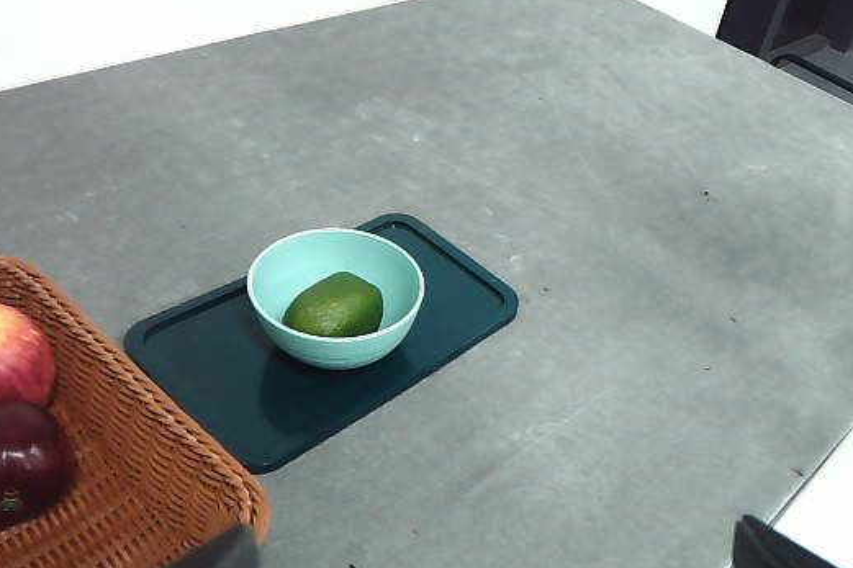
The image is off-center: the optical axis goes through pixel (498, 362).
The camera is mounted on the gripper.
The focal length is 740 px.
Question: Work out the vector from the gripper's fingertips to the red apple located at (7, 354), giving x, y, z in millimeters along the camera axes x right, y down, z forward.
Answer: (-274, -34, 293)

